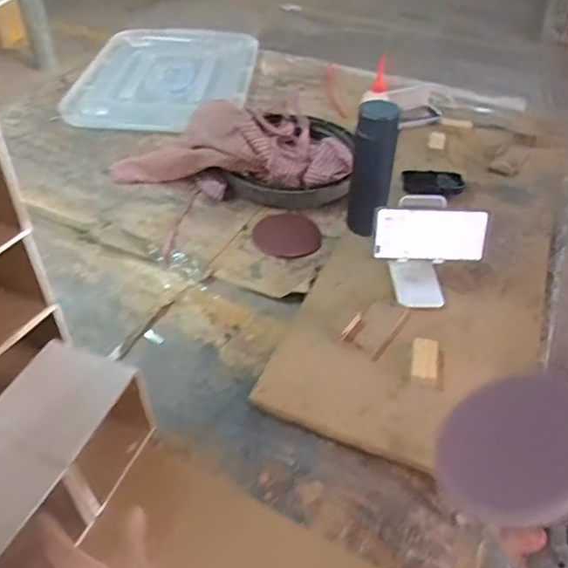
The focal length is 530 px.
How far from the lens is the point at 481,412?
480 millimetres

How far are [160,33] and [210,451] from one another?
1.312 m

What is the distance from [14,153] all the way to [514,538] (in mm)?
1057

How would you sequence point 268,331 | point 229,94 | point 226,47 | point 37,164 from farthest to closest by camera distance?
point 226,47
point 229,94
point 37,164
point 268,331

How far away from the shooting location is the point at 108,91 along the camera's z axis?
4.265 ft

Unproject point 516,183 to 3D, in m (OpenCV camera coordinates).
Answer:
(0.437, -0.189, 0.998)

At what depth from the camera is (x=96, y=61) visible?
141.7cm

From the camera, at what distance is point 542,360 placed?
0.702 m

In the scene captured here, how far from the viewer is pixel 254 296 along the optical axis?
0.796 m

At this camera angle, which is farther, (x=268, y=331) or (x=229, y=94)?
(x=229, y=94)

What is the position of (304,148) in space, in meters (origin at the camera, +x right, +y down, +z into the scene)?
(0.039, -0.261, 1.019)

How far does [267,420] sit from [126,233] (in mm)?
414

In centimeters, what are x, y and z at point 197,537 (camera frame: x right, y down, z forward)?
(-9.3, 27.2, 57.4)

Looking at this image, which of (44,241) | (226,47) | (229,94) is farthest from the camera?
(226,47)

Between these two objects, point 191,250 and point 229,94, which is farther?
point 229,94

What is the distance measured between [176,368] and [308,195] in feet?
1.366

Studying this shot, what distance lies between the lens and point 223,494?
0.587 metres

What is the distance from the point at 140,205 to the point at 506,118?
0.874m

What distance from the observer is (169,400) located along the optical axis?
66.7cm

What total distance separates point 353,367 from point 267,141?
460 millimetres

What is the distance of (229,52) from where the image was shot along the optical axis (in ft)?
4.833

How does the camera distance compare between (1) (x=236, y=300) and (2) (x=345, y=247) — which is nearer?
(1) (x=236, y=300)

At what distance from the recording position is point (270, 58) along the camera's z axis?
4.993ft
